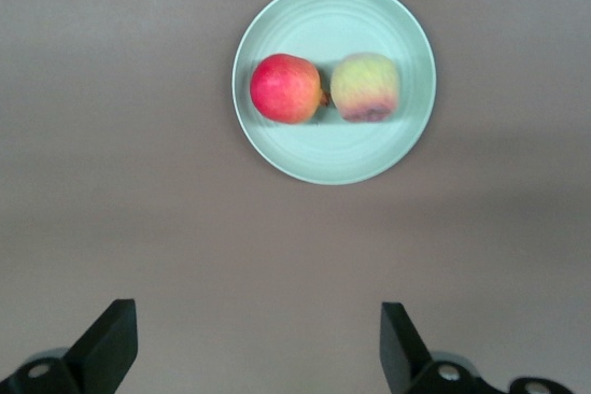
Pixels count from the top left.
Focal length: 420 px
The width across the yellow-green fruit @ (365, 80) works out to 7 cm.
The physical width of the red fruit @ (285, 93) comes out to 7 cm.
